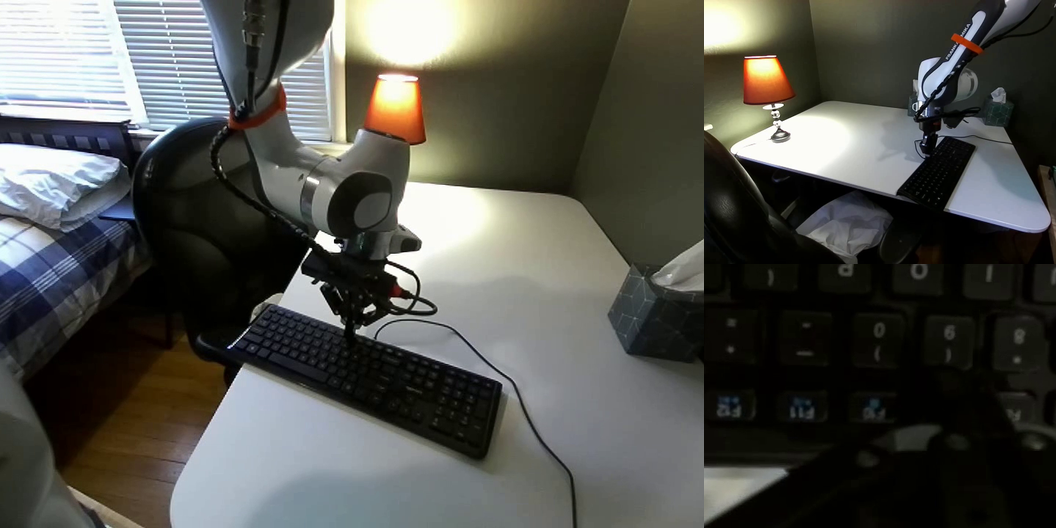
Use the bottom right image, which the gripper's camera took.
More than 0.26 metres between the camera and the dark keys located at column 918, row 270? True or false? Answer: False.
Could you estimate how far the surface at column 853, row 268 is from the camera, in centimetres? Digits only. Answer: 16.3
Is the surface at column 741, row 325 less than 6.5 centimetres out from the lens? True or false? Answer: False.
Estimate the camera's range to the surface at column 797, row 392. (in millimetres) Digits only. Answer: 169
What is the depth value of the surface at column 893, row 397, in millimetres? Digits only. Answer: 174
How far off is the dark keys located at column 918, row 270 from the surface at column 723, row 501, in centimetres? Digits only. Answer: 9.4
